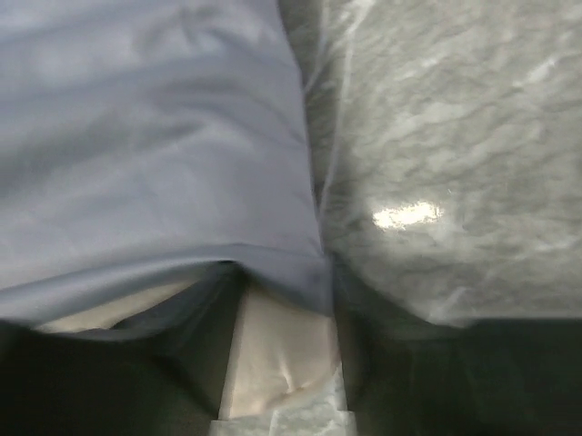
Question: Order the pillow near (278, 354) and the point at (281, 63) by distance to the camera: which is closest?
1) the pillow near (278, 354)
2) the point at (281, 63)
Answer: 1

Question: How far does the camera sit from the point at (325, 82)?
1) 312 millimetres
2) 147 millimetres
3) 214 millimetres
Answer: 3

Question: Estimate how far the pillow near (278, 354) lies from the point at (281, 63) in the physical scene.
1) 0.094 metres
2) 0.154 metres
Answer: 2

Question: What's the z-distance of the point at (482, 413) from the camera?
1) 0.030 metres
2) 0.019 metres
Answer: 1

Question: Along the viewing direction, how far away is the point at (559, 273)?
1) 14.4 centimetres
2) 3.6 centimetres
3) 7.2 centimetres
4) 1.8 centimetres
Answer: 1

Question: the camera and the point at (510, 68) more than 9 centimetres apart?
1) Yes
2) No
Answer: 1

